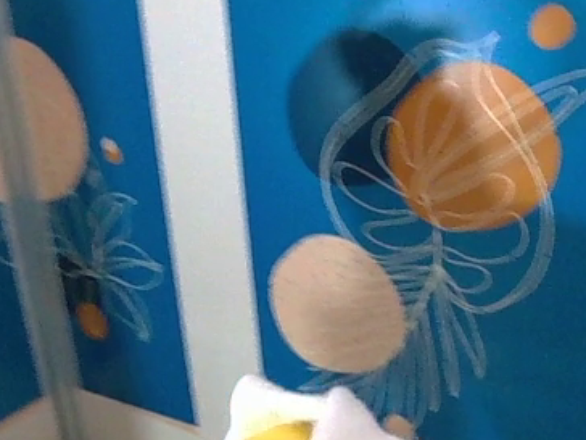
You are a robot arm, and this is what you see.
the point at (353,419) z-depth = 3.4 inches.
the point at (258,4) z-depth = 26.0 inches.
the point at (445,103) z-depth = 23.0 inches.
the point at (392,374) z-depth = 27.5 inches.
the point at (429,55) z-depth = 22.8 inches.
